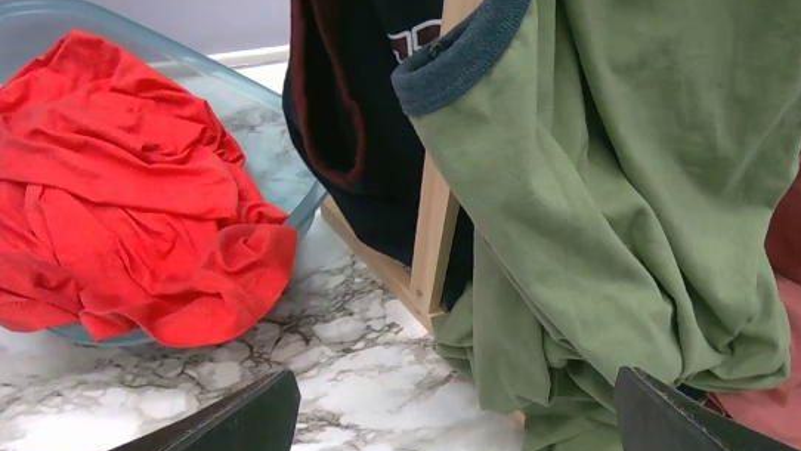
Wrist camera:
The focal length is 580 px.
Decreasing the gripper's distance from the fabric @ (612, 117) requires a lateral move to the right.
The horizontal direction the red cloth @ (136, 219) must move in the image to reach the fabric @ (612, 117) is right.
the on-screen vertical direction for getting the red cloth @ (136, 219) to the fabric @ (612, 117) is up
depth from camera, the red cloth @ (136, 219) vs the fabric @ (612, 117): farther
